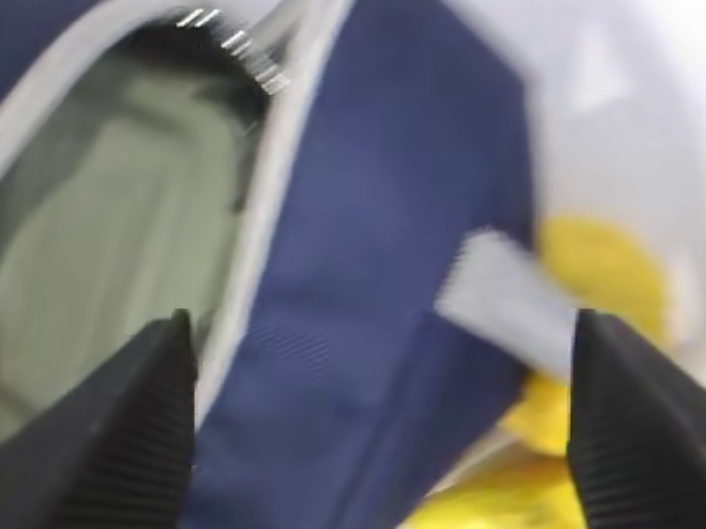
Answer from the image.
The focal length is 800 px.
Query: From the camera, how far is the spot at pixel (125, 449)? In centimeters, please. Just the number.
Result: 9.4
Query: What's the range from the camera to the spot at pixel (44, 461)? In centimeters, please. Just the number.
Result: 8.2
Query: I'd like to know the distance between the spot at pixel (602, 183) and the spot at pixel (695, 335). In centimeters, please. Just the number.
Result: 5.5
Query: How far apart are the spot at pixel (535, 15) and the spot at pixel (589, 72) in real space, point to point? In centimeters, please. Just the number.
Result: 2.7
